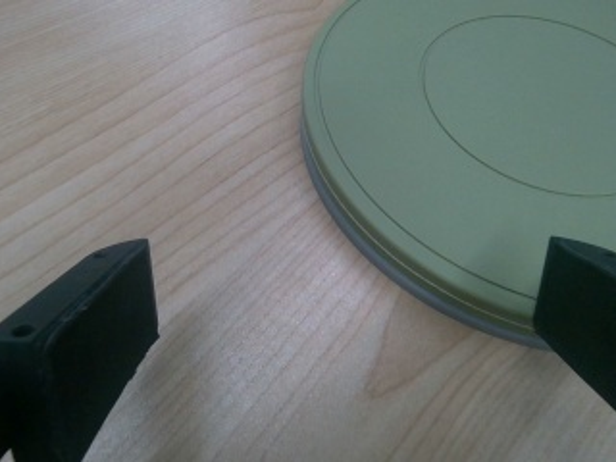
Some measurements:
Q: Are the camera and the surface at [205, 160] separated by more than 8 cm? Reply YES or NO.
A: YES
Q: Give a pixel on the plate, and its distance along the optical axis in cm.
A: [509, 145], 13.3 cm
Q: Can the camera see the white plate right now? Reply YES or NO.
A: NO
